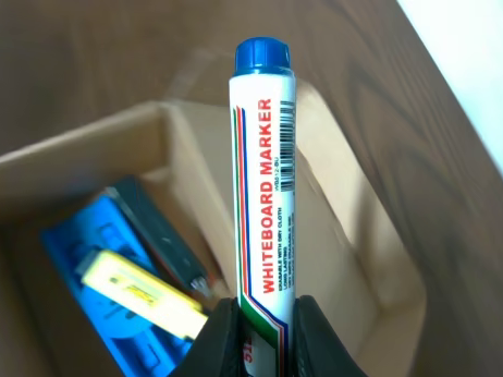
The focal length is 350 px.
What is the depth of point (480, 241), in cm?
35.3
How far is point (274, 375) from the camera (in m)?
0.082
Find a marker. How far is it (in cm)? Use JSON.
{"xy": [262, 82], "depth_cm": 7.3}
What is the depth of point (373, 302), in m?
0.311
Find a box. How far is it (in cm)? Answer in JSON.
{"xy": [13, 341], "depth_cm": 20.9}
